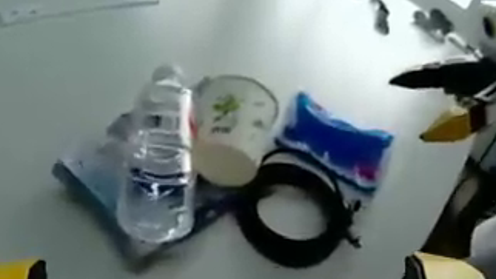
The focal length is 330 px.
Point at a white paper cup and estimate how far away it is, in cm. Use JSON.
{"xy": [237, 110], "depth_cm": 27.1}
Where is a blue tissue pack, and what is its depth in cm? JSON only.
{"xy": [347, 148], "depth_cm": 35.0}
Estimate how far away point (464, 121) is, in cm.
23.2
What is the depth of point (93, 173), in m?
0.250
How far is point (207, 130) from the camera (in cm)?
26.2
